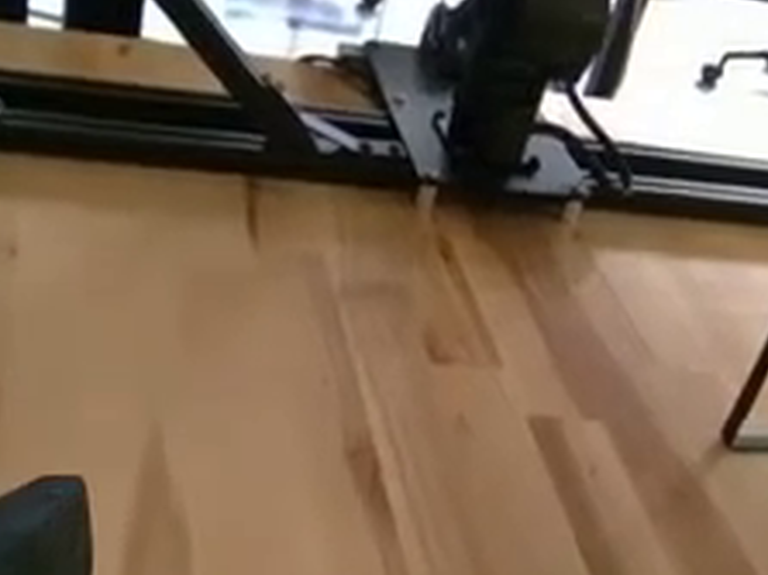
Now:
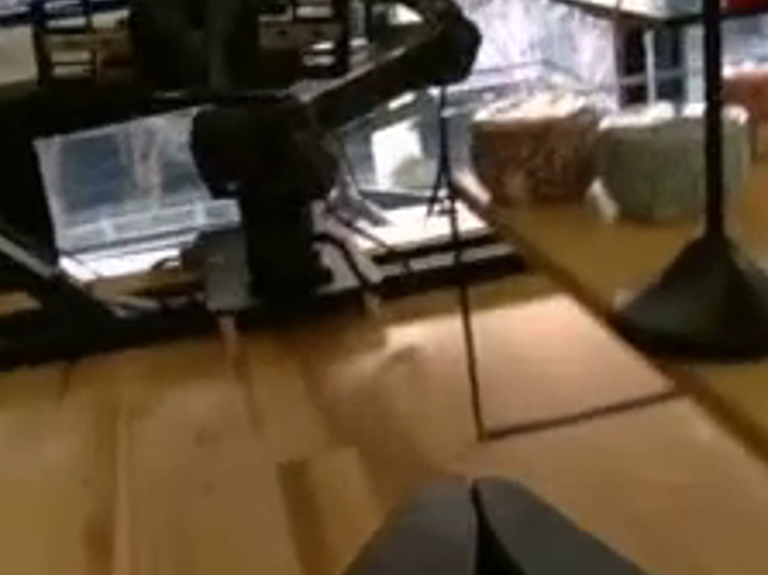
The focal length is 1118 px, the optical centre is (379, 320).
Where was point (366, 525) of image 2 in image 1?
[642, 534]
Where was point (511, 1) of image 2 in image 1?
out of view
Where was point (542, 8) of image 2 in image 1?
out of view
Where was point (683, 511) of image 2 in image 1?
out of view
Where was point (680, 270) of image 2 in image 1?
out of view
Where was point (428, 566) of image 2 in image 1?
on the gripper
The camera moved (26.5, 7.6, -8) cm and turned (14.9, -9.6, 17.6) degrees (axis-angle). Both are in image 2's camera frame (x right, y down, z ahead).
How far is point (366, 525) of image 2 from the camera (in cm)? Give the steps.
In image 1: (642, 534)
Lens distortion: small
With the camera's turn undone = (642, 534) rotated by (-14.9, 9.6, -17.6) degrees = (989, 741)
Parallax in x = 989 - 366 = 623 px
Pixels from centre = 989 - 379 = 610 px
Depth = (focal length * move right - pixels from centre * move ahead) / parallax = (1118 * 26.5 - 610 * (-8)) / 623 = (29627 - (-4880)) / 623 = 34507 / 623 = 55.4 cm
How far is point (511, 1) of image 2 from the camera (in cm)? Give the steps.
In image 1: out of view, so can't triangulate
Estimated depth ≈ 382.6 cm
